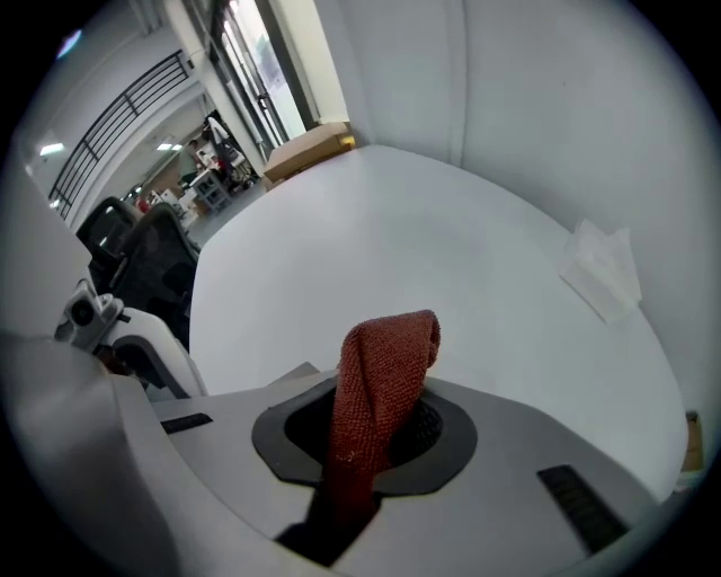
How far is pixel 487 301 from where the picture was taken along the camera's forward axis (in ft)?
0.497

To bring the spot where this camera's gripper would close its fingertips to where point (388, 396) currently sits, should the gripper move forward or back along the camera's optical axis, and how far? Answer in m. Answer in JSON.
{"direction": "back", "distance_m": 0.048}

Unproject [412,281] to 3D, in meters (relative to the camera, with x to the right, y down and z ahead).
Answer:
(0.049, -0.008, 0.181)

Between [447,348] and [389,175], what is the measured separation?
1.099 feet

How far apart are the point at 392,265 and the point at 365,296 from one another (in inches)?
1.96

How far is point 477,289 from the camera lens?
0.160 m

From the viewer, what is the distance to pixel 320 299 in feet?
0.632

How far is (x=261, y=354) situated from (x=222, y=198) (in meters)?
3.920

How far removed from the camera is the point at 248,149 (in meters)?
2.254

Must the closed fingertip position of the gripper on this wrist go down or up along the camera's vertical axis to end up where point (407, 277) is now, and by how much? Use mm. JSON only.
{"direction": "up", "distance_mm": 65}

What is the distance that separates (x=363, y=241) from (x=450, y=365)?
0.581 ft

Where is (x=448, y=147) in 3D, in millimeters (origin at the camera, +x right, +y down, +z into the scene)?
(191, -331, 308)

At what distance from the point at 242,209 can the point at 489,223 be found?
3094mm

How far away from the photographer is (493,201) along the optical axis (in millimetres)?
223

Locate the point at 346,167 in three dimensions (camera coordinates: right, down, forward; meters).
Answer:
(-0.052, -0.303, 0.373)

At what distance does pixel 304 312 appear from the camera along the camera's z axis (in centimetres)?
18.7

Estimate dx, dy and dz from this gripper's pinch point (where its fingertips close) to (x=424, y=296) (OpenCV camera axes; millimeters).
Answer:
(65, -44, 62)

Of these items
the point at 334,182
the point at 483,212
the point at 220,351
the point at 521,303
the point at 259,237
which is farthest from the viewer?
the point at 334,182

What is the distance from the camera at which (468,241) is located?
0.192 m

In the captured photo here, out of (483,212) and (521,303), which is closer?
(521,303)

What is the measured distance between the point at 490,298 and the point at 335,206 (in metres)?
0.274

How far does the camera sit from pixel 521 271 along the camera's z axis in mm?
157

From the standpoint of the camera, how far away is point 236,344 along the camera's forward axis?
0.184 meters

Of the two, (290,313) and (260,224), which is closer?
(290,313)

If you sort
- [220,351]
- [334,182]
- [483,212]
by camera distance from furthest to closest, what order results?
[334,182] → [483,212] → [220,351]

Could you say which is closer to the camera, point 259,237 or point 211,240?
point 259,237

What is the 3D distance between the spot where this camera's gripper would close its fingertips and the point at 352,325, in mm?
65
